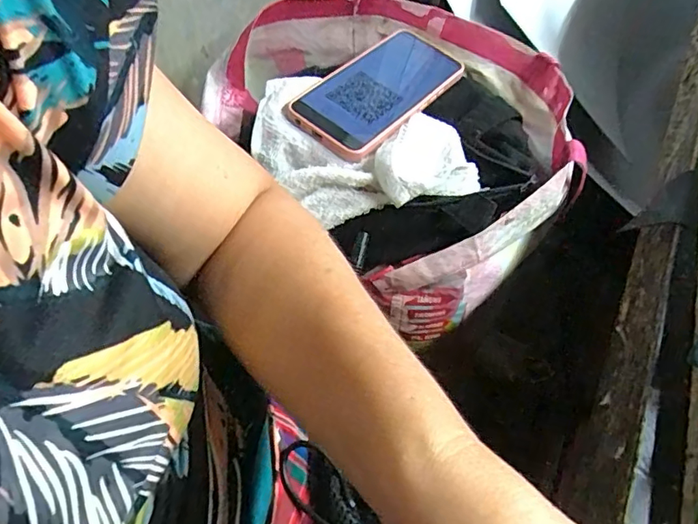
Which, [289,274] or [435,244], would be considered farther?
[435,244]

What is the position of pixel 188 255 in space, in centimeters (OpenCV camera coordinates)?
(-8.1, -0.3, 26.5)

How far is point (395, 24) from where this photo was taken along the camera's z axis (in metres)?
0.531

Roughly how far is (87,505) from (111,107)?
0.493ft

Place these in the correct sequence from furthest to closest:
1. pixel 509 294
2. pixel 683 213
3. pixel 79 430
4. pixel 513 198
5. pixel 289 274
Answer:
pixel 509 294, pixel 513 198, pixel 683 213, pixel 289 274, pixel 79 430

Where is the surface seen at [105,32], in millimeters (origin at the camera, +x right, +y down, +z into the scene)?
(-92, -86, 196)

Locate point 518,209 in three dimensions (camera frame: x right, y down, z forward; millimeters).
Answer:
(129, -40, 390)

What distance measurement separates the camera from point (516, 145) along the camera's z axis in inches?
16.91

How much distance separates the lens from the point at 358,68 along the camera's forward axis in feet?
1.507

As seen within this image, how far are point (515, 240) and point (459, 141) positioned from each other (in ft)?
0.307

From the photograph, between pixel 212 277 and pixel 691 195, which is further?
pixel 691 195

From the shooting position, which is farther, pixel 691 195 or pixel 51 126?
pixel 691 195

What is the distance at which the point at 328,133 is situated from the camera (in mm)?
411

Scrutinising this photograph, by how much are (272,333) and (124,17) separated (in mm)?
146

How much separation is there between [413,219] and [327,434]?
0.211m

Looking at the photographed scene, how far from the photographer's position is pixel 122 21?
0.204 metres

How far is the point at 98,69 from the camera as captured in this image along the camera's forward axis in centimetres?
19.6

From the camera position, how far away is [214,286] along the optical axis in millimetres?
271

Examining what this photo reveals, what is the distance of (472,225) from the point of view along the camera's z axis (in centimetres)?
38.1

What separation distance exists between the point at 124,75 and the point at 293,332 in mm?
126

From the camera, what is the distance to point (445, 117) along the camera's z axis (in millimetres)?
429

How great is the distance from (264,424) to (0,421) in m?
0.153

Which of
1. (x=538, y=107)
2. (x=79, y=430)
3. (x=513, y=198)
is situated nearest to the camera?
(x=79, y=430)
